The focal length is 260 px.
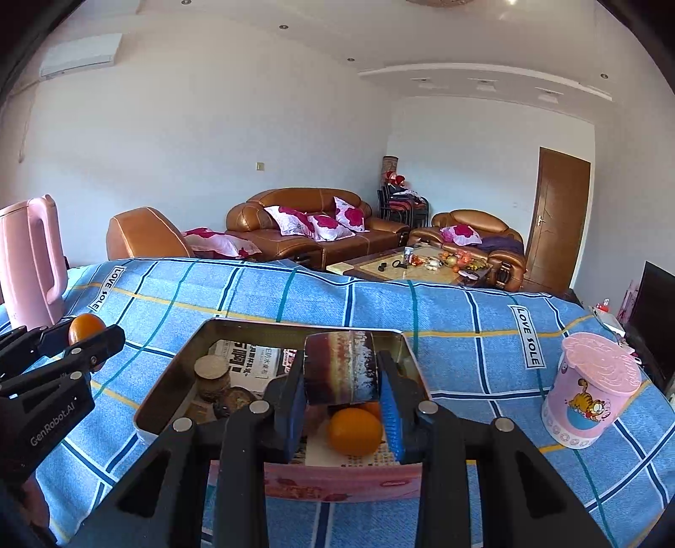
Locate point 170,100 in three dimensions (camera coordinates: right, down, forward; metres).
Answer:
(-1.503, -1.676, 1.445)

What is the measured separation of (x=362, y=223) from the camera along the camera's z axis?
3106 millimetres

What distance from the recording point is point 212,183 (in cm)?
213.3

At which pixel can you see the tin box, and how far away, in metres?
[169, 388], 0.163 metres

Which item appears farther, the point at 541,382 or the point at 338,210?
the point at 338,210

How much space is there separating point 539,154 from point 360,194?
3.028m

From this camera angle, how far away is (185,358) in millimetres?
195

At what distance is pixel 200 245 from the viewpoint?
1.282 metres

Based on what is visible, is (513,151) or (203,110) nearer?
(203,110)

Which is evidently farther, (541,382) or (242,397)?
(541,382)

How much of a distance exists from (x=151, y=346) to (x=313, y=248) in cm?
190.7

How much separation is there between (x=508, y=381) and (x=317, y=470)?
0.239 meters

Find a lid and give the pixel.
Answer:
(603, 362)

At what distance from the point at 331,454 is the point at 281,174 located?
9.870ft

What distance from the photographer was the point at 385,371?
9.8 cm

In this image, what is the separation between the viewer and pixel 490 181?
3.279m

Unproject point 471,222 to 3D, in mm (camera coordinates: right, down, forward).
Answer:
(1877, -964, 3273)

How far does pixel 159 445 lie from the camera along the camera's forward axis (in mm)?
52

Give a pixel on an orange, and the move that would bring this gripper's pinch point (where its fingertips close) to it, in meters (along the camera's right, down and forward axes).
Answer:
(355, 430), offset (0.009, 0.058, 0.028)

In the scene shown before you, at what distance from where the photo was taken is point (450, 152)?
3505 millimetres
